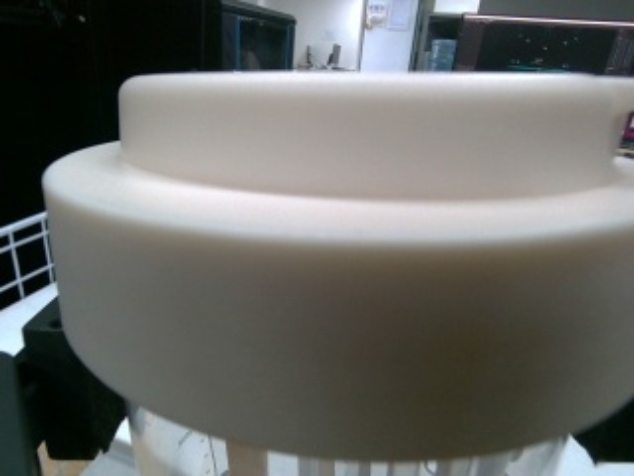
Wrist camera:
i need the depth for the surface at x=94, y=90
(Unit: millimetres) Roughly 1216 millimetres.
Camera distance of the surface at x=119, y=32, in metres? Roughly 1.268 metres.
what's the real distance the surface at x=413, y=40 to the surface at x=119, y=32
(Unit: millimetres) Roughly 2976 millimetres.
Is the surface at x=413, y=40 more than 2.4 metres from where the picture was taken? Yep.
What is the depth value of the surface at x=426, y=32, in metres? Roughly 3.611 metres.
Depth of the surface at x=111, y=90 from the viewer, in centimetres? Roughly 127.3 centimetres.
